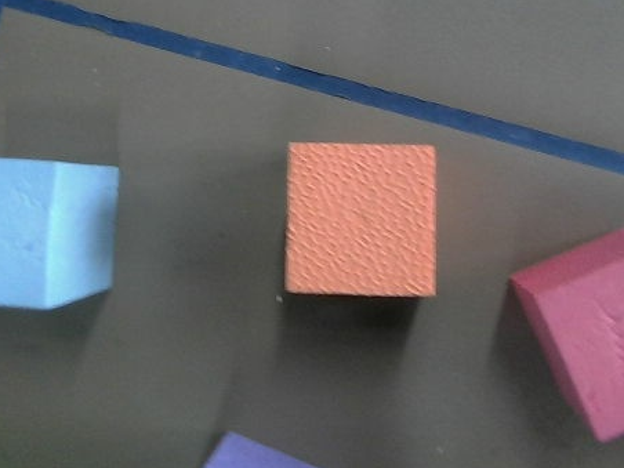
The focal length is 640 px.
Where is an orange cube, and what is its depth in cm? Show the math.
Pixel: (359, 198)
Edge pixels: (360, 294), (361, 144)
Apparent size = √((361 - 360)² + (294 - 144)²) = 150 px
True size ≈ 6.0 cm
Distance from the camera = focal length · true size / apparent size = 640 · 6.0 / 150 = 25.6 cm
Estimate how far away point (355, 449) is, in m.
0.312
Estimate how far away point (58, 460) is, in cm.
32.3
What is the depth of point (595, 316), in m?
0.251
